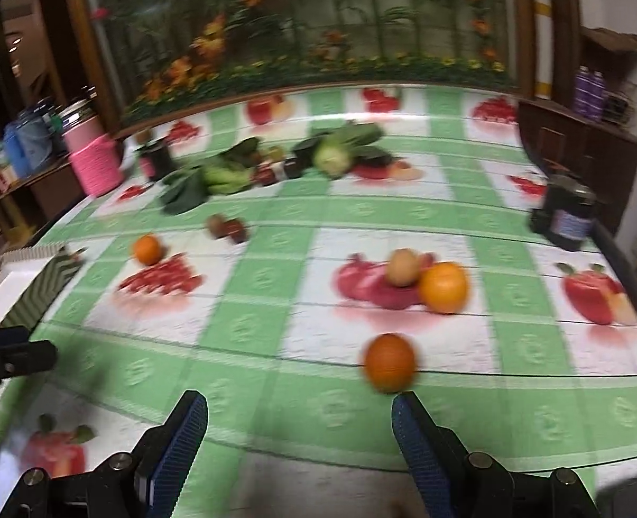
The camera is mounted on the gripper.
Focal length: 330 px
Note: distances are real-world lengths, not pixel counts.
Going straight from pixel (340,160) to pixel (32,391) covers 0.392 m.
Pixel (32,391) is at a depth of 0.175 m.
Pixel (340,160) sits 0.368 m from the camera.
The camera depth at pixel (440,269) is 0.196 m.
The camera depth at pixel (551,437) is 0.124 m.
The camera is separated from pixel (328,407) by 0.161 m.
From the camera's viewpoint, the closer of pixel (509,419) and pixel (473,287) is pixel (509,419).
